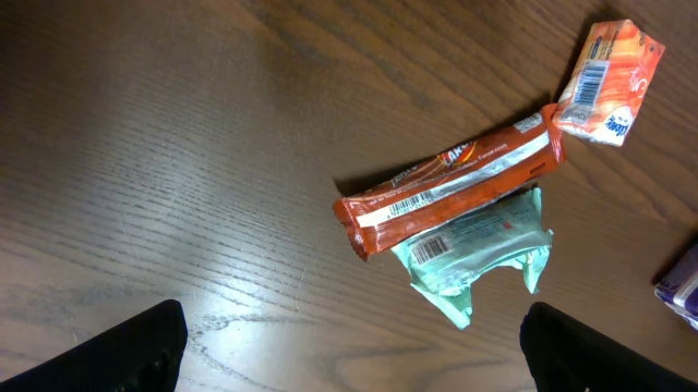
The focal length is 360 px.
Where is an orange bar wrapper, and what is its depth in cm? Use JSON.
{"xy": [604, 92], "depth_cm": 23.1}
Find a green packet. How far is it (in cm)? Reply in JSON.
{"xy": [495, 237], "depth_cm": 24.4}
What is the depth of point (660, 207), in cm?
32.2
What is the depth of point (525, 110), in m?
0.260
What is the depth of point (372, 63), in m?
0.227
